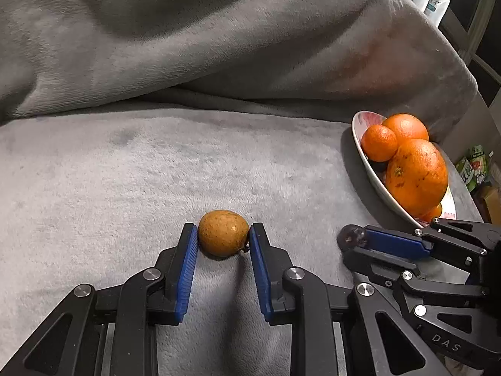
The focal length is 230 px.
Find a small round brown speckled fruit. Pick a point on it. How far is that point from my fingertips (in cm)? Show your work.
Where the fingertips would meet: at (223, 230), depth ≈ 13.1 cm
Small round brown speckled fruit: at (223, 232), depth ≈ 11.6 cm
Ahead = object depth − fingertip depth = 11.6 − 13.1 = -1.5 cm
Right of the fingertips ≈ 0.0 cm
Down from the fingertips ≈ -0.3 cm
Total distance = √(ahead² + right² + down²) = √((-1.5)² + 0.0² + (-0.3)²) = 1.5 cm
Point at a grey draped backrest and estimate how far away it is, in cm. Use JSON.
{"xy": [190, 13], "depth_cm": 15.0}
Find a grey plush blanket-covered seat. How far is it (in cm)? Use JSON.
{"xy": [115, 183], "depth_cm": 14.0}
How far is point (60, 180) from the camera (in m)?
0.13
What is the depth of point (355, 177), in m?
0.20
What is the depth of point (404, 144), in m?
0.17
